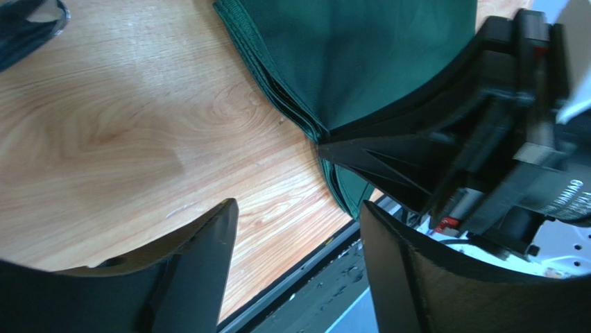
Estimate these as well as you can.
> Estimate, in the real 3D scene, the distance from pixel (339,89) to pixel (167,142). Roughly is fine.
0.13m
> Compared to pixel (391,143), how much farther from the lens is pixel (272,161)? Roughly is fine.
0.04m
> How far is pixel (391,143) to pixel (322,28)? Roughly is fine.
0.09m
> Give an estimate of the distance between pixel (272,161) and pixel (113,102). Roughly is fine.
0.10m
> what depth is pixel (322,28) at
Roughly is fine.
0.19m
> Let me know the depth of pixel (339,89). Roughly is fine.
0.22m
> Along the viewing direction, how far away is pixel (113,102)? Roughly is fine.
0.13m
